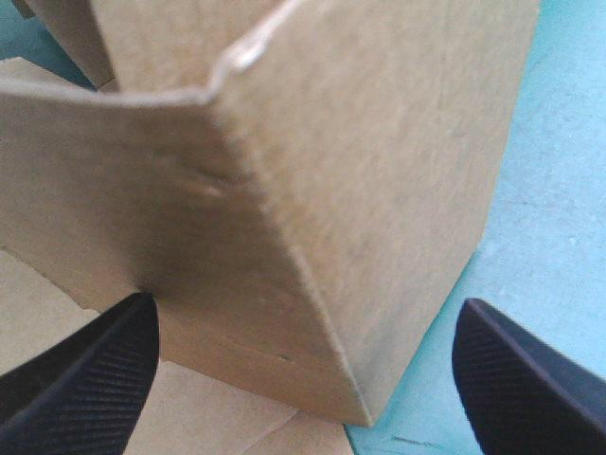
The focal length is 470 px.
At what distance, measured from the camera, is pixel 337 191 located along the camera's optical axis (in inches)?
3.09

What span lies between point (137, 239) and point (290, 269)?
1.37 inches

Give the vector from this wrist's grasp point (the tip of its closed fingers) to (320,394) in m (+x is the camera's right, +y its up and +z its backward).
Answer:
(0.005, -0.032, -0.037)

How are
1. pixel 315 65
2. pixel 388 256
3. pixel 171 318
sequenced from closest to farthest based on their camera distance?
pixel 315 65
pixel 388 256
pixel 171 318

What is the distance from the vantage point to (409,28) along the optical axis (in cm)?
7.6

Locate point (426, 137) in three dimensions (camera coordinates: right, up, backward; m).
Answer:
(0.027, 0.015, -0.102)

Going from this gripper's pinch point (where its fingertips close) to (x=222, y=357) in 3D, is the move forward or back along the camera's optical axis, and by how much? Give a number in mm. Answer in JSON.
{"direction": "forward", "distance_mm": 47}

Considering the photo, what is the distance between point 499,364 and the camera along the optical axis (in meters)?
0.098

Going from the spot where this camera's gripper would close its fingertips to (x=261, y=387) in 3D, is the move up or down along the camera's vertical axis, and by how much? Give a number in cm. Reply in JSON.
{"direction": "down", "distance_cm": 4.3}

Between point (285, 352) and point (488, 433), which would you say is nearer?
point (488, 433)

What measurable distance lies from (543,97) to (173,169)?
0.847 ft

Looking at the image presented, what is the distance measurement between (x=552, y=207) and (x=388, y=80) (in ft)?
0.628

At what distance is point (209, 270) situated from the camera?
9.3 centimetres

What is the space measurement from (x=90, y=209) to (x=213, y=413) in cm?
15.8

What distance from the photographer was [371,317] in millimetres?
121

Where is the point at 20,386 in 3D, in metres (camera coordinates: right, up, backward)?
(-0.045, -0.029, -0.076)

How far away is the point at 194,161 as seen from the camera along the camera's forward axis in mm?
60

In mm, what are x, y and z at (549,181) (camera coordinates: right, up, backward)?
(126, 12, -240)

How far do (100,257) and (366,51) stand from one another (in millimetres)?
84

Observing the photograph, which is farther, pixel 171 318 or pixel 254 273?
pixel 171 318

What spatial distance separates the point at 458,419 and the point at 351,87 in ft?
0.575

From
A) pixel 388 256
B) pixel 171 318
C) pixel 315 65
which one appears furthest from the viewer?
pixel 171 318

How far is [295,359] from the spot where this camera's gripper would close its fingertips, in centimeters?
1.4

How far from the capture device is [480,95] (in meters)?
0.122

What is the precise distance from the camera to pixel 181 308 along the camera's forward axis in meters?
0.128

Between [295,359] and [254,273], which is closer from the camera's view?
[254,273]

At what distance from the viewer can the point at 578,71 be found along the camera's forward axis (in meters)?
0.268
